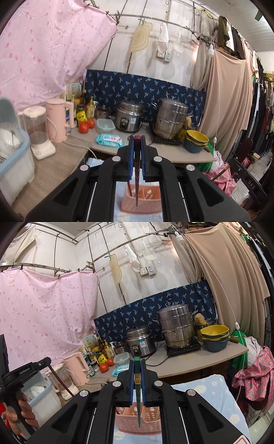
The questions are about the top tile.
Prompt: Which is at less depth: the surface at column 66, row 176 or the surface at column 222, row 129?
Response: The surface at column 66, row 176

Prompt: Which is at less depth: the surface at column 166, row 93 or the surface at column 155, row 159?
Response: The surface at column 155, row 159

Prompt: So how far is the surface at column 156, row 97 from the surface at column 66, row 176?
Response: 41.7 in

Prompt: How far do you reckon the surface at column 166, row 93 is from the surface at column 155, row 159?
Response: 43.9 in

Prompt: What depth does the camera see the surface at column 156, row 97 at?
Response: 44.4 in

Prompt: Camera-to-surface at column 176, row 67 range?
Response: 45.9 in

